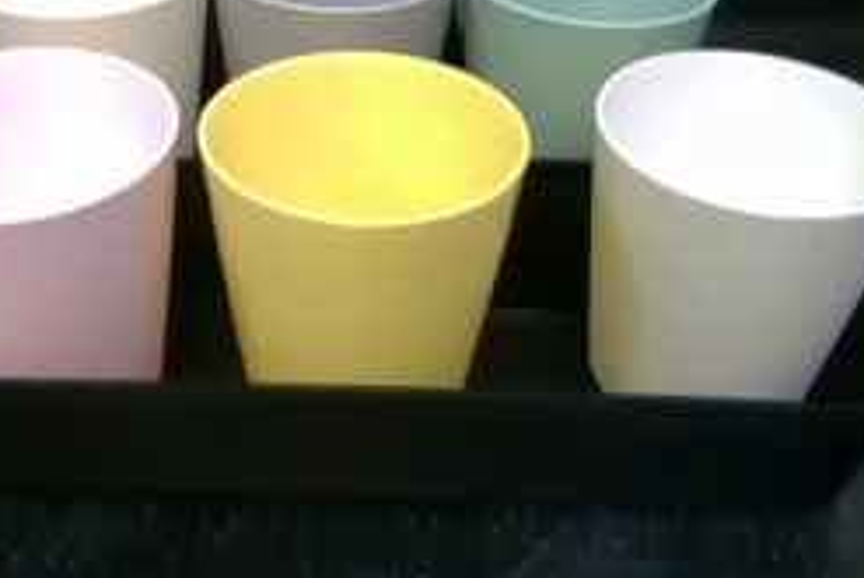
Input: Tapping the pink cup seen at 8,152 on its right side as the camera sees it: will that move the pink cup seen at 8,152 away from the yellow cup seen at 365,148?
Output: yes
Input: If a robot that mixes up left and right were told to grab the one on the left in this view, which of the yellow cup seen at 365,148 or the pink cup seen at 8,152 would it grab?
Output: the yellow cup
